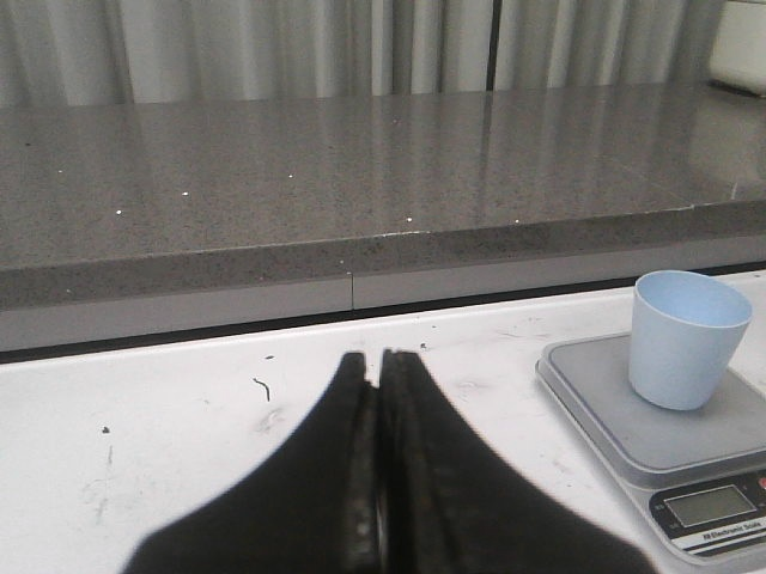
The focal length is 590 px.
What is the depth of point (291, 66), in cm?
114.0
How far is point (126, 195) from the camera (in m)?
0.667
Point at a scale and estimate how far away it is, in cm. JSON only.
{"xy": [689, 466], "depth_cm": 38.9}
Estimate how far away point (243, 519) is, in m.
0.063
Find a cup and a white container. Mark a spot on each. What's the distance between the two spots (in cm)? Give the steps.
Cup: at (692, 355), depth ≈ 40.1 cm
White container: at (737, 59), depth ≈ 114.3 cm
Difference across the image ≈ 65.7 cm
Depth difference = 114.3 - 40.1 = 74.2 cm
Straight-line distance = √(difference across the image² + depth difference²) = √(65.7² + 74.2²) = 99.1 cm
